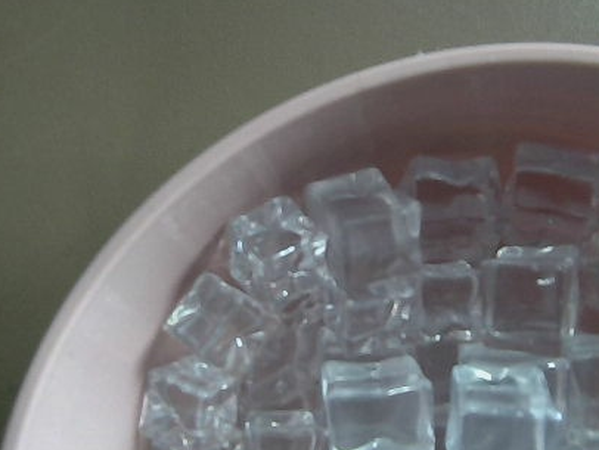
> Point column 239, row 371 is less than 0.1m from camera, true?
no
> Point column 251, row 49 is less than 0.1m from camera, true?
no
> Point column 205, row 300 is less than 0.2m from camera, true?
yes
